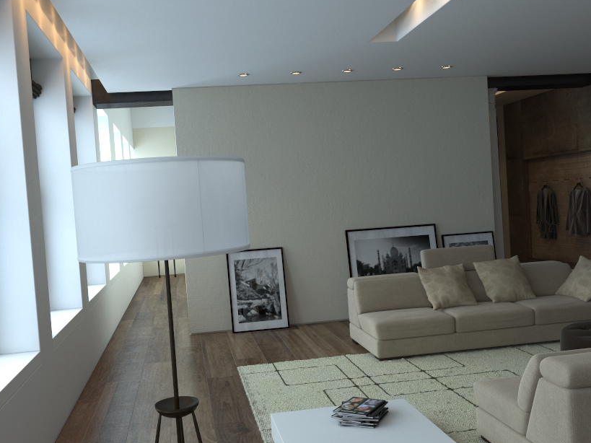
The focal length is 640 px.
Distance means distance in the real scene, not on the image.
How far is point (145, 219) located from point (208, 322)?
569 centimetres

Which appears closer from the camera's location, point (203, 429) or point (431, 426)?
point (431, 426)

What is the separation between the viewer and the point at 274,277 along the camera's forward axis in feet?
25.8

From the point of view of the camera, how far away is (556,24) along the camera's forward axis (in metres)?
6.01

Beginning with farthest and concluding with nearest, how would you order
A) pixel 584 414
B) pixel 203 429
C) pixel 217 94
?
pixel 217 94 > pixel 203 429 > pixel 584 414

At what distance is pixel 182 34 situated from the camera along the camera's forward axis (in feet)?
17.6

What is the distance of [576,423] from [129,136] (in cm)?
1210

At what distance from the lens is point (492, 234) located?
8.40 meters

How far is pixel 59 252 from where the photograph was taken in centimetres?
587

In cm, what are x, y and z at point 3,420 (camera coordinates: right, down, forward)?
(-149, 102, 320)

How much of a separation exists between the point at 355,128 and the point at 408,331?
3082 millimetres

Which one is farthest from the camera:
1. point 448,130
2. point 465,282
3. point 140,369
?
point 448,130

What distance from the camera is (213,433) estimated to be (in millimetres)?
4318

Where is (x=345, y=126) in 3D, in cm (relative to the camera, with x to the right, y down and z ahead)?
(62, -119, 805)

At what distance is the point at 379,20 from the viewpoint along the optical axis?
5.40 metres

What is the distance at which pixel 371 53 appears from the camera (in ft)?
21.6

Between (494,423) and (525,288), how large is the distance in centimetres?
313

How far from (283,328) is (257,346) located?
92cm

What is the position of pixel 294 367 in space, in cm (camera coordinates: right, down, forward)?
(-1, 134, 586)

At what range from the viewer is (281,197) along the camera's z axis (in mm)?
7926

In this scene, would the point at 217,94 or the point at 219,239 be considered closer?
the point at 219,239

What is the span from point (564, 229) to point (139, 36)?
24.7ft

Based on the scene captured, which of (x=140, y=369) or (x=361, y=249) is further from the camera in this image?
(x=361, y=249)
